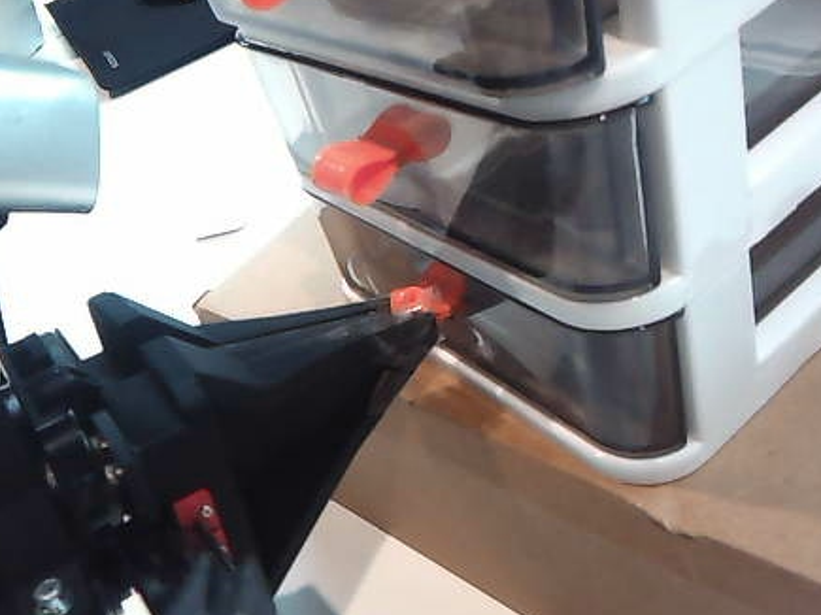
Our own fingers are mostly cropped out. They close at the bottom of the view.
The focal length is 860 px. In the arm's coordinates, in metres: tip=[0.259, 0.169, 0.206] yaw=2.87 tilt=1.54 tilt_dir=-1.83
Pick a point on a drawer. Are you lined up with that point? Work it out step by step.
Drawer: at (678, 187)
Spot straight below the gripper: below the image
Offset right in the image: about 0.073 m
Offset up in the image: about 0.078 m
Image right, in the arm's axes = (cos(yaw), sin(yaw)) = (cos(2.87), sin(2.87)) = (-0.963, 0.268)
Image up, in the arm's axes = (-sin(yaw), cos(yaw)) = (-0.268, -0.963)
Move = offset right * image right + offset up * image up = 0.073 * (-0.963, 0.268) + 0.078 * (-0.268, -0.963) = (-0.091, -0.056) m
Goal = tip + move = (0.259, 0.169) + (-0.091, -0.056) = (0.168, 0.113) m
Length of the move = sqrt((-0.091)^2 + (-0.056)^2) = 0.107 m
Lined up (within 0.02 m)? 0.107 >= 0.02, so no
